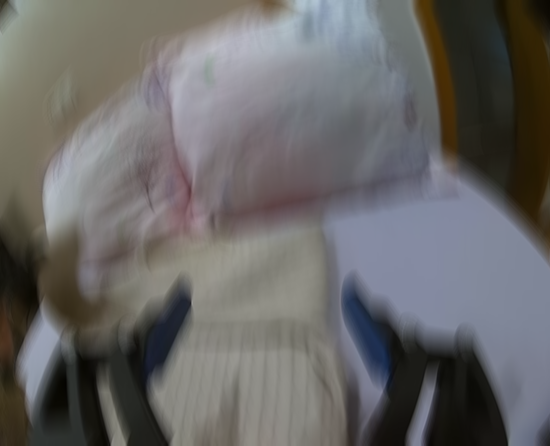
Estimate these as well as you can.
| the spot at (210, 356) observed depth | 19.8 cm |
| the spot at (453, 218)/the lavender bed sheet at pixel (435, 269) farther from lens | the spot at (453, 218) |
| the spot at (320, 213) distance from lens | 35.4 cm |
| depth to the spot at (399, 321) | 17.7 cm |
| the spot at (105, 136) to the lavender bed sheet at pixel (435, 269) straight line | 58.4 cm |
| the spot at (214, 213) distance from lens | 37.7 cm |
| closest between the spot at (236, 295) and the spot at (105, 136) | the spot at (236, 295) |
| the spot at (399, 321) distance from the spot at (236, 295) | 18.2 cm |
